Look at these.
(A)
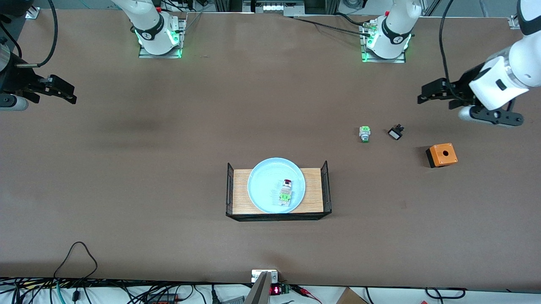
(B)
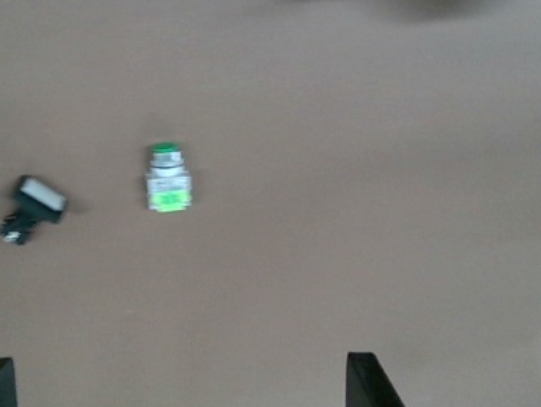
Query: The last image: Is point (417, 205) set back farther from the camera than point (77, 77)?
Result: Yes.
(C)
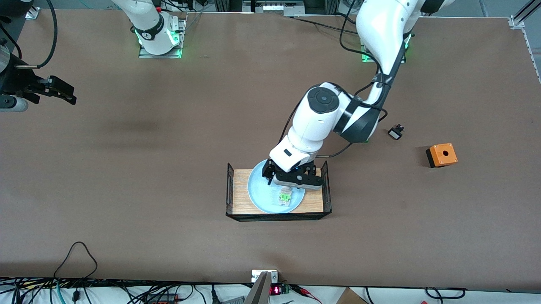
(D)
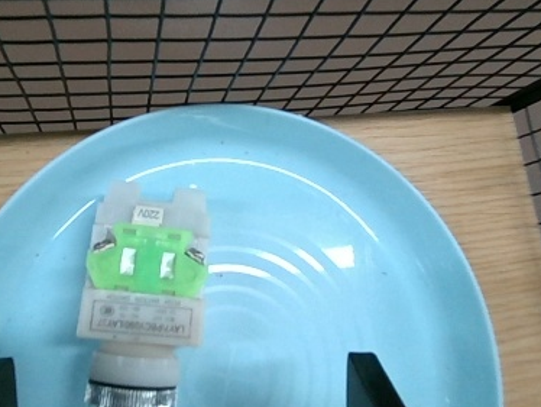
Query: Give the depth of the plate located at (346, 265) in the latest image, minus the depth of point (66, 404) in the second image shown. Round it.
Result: -41 cm.
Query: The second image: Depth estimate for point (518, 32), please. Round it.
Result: ~63 cm.
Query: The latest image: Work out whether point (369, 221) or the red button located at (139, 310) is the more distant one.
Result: Point (369, 221).
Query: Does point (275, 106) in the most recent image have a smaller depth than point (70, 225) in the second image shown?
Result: Yes.
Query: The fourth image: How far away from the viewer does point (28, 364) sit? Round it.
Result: ~18 cm.
